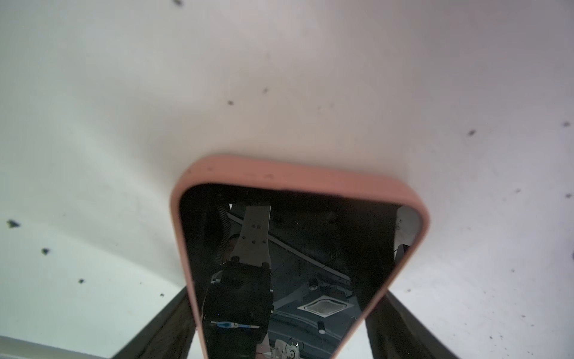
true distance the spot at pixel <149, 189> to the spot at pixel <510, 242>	13.2 centimetres
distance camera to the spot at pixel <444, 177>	6.2 centimetres
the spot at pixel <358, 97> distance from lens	4.9 centimetres
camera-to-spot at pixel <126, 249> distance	7.9 centimetres
